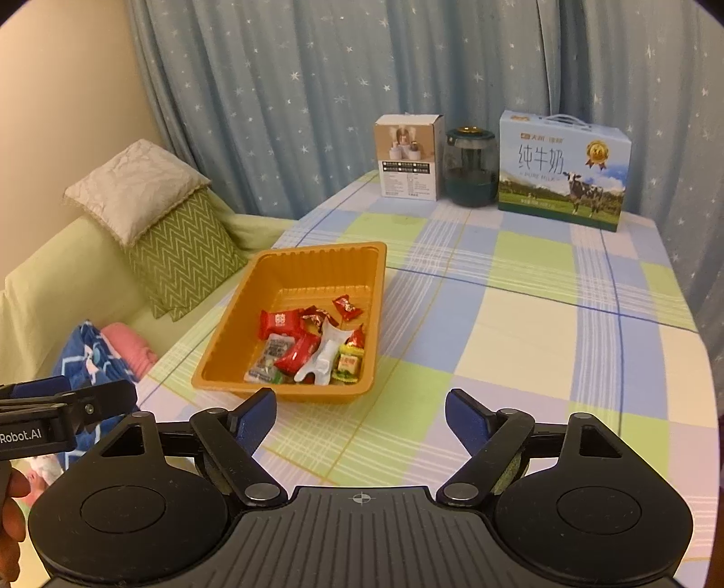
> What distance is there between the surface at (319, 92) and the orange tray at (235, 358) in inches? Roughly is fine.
34
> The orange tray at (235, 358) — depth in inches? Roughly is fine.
17
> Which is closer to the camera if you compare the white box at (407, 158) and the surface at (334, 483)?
surface at (334, 483)
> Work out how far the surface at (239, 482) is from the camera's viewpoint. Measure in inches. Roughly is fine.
2
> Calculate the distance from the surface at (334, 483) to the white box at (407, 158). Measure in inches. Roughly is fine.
25
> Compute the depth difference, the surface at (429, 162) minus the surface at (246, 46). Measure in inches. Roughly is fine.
-7
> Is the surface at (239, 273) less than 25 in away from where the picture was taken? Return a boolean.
false
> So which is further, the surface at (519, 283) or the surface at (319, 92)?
surface at (319, 92)
